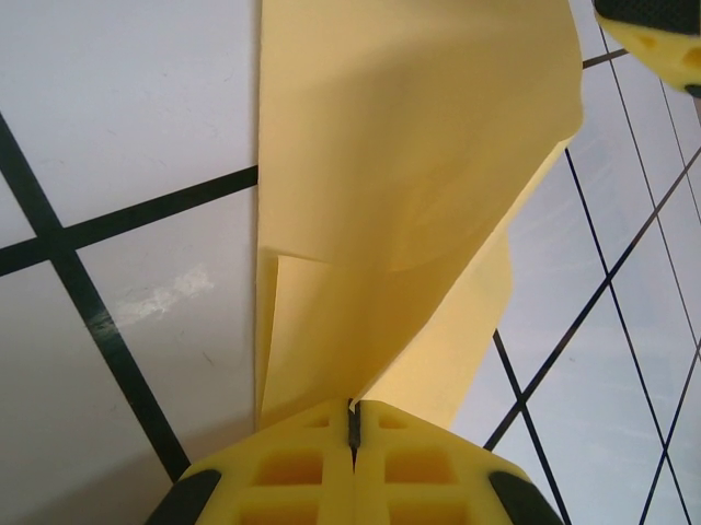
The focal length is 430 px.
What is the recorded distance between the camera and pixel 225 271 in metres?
0.087

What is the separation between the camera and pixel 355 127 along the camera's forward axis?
4.51 inches

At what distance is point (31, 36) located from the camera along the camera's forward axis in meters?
0.072

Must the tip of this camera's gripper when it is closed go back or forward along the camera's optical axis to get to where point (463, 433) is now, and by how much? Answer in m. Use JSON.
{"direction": "forward", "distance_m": 0.033}

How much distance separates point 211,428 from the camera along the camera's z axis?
8.2 cm

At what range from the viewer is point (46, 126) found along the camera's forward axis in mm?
71

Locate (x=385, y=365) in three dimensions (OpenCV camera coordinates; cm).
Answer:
(0.9, 2.5, 10.8)

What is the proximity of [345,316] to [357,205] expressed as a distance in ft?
0.095

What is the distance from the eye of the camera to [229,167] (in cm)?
9.1

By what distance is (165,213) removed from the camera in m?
0.082

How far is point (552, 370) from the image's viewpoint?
0.537ft

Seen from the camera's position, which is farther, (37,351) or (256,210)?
(256,210)

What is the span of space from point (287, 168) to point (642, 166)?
26.0 cm

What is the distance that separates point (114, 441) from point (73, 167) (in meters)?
0.047

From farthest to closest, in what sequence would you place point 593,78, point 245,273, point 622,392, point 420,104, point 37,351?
point 593,78, point 622,392, point 420,104, point 245,273, point 37,351

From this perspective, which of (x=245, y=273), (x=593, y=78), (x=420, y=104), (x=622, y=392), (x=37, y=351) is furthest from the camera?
(x=593, y=78)

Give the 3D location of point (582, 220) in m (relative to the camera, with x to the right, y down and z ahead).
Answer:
(0.108, -0.021, 0.199)

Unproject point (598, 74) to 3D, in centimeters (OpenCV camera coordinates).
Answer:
(13.9, -10.6, 23.9)

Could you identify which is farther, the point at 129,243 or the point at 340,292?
the point at 340,292

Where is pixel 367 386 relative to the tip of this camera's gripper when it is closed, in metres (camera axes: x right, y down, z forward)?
(0.003, -0.006, 0.007)

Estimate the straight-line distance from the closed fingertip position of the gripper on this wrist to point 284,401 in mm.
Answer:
16

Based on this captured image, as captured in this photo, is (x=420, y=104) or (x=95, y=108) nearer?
(x=95, y=108)

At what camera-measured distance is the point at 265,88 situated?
99mm

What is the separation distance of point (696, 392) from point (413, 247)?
0.268 m

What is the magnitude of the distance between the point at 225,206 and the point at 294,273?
0.068ft

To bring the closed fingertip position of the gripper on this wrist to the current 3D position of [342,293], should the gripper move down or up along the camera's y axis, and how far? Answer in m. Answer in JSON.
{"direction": "up", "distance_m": 0.027}
